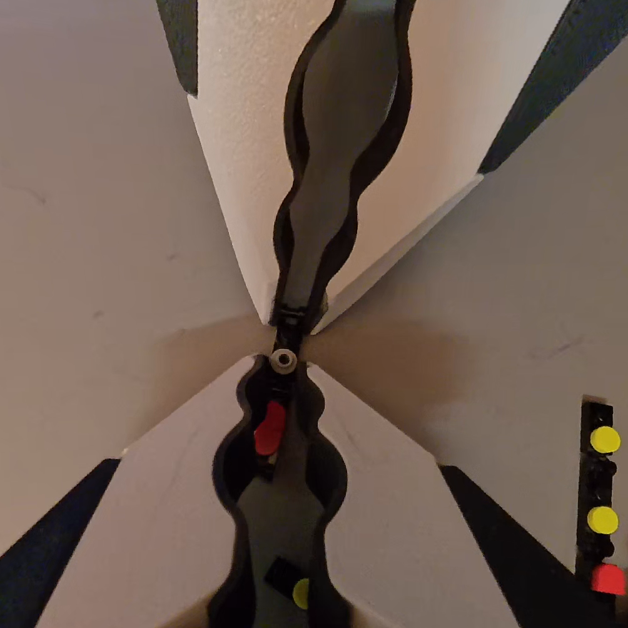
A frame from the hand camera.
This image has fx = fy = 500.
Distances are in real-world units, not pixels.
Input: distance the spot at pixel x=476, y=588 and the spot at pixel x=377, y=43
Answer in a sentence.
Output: The distance is about 0.193 m.
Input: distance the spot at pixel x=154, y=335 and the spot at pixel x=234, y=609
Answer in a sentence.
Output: The distance is about 0.103 m.
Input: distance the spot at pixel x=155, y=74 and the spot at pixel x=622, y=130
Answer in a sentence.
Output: The distance is about 0.168 m.
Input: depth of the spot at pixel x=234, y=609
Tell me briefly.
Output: 0.064 m, roughly.
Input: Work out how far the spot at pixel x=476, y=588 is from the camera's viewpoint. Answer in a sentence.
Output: It's 0.067 m away.
